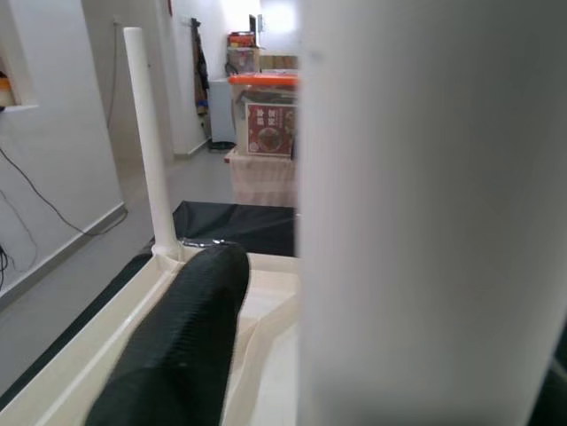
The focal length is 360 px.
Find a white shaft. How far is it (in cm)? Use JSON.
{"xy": [166, 246], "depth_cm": 59.8}
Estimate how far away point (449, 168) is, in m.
0.051
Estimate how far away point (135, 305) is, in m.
0.504
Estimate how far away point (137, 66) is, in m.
0.467
